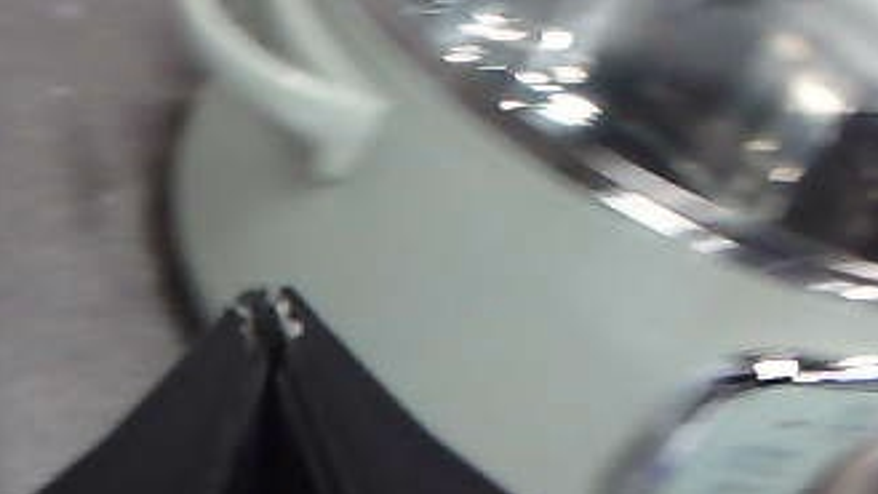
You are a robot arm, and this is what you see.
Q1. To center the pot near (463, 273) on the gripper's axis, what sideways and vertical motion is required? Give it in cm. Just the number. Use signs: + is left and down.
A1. [-4.7, 7.1]

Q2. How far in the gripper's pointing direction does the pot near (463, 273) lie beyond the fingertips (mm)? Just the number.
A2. 139

